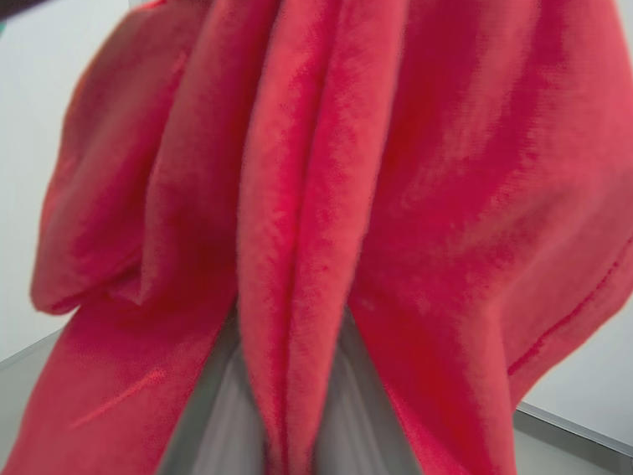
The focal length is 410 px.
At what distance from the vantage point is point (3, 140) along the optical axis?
1.756 ft

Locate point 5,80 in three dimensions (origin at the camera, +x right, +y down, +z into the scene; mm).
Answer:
(-431, -218, 511)

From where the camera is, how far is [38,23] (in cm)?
52.2

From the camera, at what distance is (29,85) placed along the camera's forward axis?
54.1 centimetres

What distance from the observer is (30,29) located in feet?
1.702

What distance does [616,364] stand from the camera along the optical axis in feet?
2.070

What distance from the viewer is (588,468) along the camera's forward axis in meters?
0.709

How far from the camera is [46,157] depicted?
59.8 centimetres

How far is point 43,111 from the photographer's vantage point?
1.878 feet

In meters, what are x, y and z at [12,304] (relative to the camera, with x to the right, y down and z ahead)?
(-0.498, 0.112, 0.628)

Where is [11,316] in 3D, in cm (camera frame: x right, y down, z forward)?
(-50.4, 13.2, 63.2)

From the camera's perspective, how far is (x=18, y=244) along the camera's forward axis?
0.603 metres
